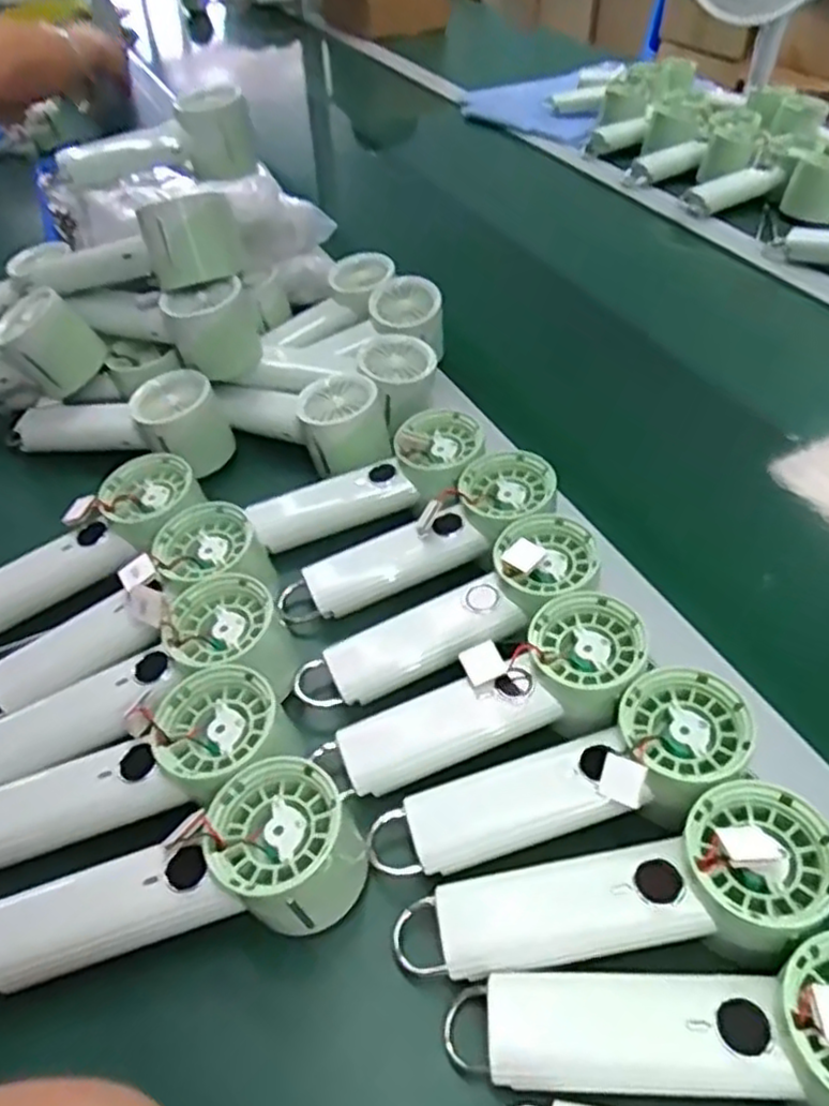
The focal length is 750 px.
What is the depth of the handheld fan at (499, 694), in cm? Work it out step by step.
Opposite edges: (344, 798), (640, 622)
Physical size ≈ 19.2 cm
Size in pixels = √((640 − 344)² + (798 − 622)²) = 344 px
Depth = focal length × physical size / size in pixels = 750 × 19.2 / 344 = 41.9 cm
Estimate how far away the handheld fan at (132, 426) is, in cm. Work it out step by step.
Opposite edges: (20, 450), (217, 399)
Physical size ≈ 16.9 cm
Size in pixels = √((217 − 20)² + (450 − 399)²) = 203 px
Depth = focal length × physical size / size in pixels = 750 × 16.9 / 203 = 62.4 cm
